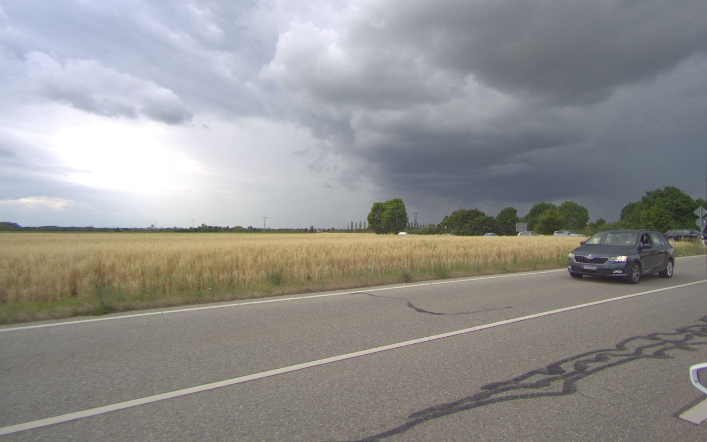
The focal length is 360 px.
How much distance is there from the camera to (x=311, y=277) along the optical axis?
373 inches

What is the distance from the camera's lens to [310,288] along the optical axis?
839 centimetres

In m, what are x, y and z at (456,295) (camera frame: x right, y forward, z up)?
(2.11, 7.66, -1.45)

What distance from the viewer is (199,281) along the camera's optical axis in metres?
8.67

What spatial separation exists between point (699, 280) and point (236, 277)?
1227cm

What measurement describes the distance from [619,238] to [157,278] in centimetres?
1262

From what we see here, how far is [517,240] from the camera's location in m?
17.0

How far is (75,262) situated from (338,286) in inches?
228

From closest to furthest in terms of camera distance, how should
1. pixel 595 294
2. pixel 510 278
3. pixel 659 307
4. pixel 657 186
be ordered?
pixel 659 307
pixel 595 294
pixel 510 278
pixel 657 186

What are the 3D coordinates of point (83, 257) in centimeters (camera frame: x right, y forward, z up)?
(-609, 810, -72)

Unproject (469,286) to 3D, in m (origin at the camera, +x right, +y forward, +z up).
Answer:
(2.81, 8.97, -1.48)

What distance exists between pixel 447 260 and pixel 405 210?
61.9 metres

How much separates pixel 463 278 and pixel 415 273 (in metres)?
1.34

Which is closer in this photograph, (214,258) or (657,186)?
(214,258)

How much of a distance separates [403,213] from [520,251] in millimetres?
58415

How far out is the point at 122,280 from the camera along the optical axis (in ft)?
26.5

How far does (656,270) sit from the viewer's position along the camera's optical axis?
12.0 metres

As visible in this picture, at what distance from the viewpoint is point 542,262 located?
45.0 ft

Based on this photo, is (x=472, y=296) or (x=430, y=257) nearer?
(x=472, y=296)

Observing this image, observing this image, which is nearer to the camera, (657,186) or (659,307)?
(659,307)

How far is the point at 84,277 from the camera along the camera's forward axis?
7815mm

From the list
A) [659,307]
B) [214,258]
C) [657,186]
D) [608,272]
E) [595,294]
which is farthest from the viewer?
[657,186]

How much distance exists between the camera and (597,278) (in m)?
10.3
